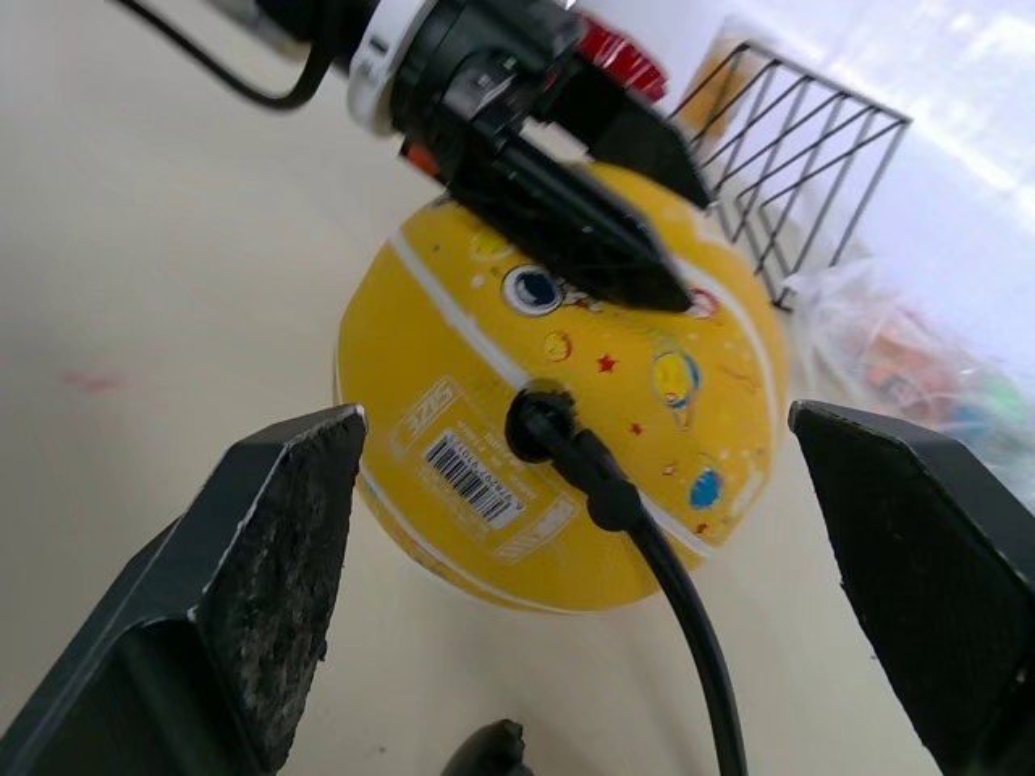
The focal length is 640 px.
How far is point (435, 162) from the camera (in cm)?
18.9
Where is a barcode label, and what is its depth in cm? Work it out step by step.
Pixel: (450, 456)
Edge pixels: (435, 442), (512, 521)
Size in pixels = √((512 - 435)² + (521 - 442)²) = 110 px
True size ≈ 3.3 cm
Depth = focal length × true size / size in pixels = 640 × 3.3 / 110 = 19.2 cm
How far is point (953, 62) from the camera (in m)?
0.623
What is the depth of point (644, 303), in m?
0.191
